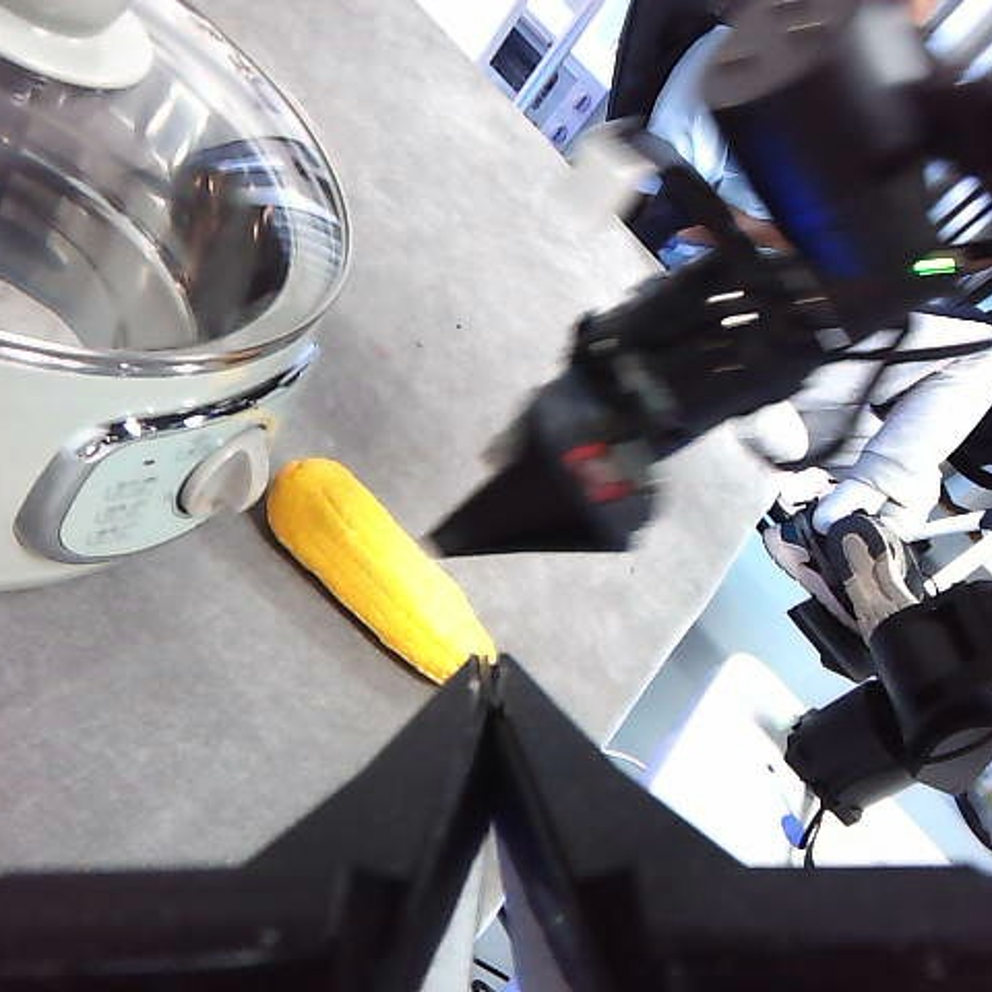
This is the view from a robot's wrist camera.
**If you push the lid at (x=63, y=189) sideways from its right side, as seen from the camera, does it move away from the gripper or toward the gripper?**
away from the gripper

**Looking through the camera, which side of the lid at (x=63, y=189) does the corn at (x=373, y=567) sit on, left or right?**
right

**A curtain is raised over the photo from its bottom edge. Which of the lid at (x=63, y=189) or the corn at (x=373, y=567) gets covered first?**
the corn

